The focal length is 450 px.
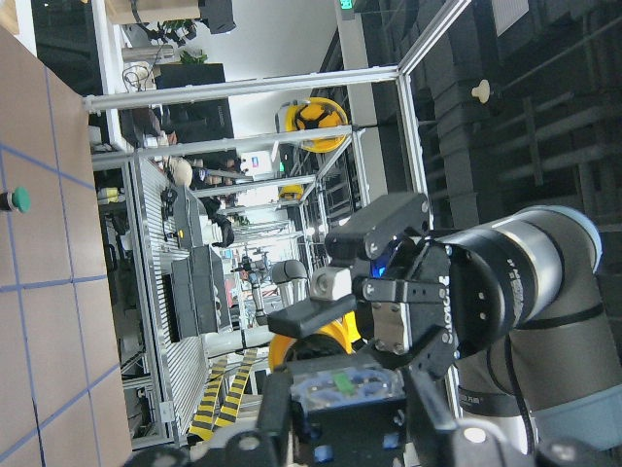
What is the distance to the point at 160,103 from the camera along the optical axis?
1374 mm

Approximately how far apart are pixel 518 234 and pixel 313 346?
0.166 m

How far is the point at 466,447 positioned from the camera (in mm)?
116

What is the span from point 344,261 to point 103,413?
1080mm

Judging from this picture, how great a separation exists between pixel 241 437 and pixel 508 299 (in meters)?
0.182

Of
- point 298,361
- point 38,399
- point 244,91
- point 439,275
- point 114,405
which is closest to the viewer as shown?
point 298,361

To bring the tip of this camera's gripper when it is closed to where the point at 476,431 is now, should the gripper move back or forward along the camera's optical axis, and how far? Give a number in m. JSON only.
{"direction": "back", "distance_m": 0.040}

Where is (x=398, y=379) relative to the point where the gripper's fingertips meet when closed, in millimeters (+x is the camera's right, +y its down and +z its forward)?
(19, -4, 6)

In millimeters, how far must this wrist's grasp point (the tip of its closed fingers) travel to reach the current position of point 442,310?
102

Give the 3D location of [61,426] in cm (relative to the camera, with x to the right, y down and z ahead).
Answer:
(-47.9, 36.6, 84.6)

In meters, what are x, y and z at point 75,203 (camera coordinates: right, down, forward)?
(-0.575, -0.069, 1.075)

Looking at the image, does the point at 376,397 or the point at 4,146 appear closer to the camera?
the point at 376,397

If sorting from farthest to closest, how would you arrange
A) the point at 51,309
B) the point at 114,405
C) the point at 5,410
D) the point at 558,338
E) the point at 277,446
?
1. the point at 114,405
2. the point at 51,309
3. the point at 5,410
4. the point at 558,338
5. the point at 277,446

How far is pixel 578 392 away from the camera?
342mm

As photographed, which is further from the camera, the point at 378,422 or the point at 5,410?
the point at 5,410

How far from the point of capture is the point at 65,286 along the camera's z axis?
37.57 inches

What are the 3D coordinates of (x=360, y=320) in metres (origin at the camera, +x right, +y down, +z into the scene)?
(0.025, 0.048, 0.248)

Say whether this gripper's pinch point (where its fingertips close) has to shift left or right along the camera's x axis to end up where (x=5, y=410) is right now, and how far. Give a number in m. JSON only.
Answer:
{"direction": "left", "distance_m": 0.479}

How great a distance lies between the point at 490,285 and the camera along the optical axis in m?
0.248

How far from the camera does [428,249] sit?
0.788 feet

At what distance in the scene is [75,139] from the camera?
1137 millimetres

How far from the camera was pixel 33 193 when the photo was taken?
0.864 m

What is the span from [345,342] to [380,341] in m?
0.024

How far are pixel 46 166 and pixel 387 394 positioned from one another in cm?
99.8

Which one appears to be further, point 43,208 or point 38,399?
point 43,208

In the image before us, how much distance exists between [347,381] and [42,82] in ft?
3.553

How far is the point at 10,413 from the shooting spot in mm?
684
